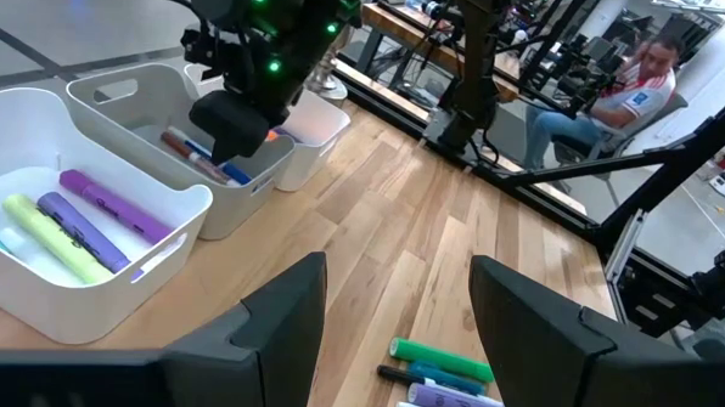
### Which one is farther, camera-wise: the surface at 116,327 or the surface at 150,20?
Probably the surface at 150,20.

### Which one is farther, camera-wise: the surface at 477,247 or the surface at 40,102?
Probably the surface at 477,247.

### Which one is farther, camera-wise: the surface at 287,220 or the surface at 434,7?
Probably the surface at 434,7.

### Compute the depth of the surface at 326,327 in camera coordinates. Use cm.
38 cm.

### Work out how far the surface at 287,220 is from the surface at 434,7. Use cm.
Just about 166 cm.

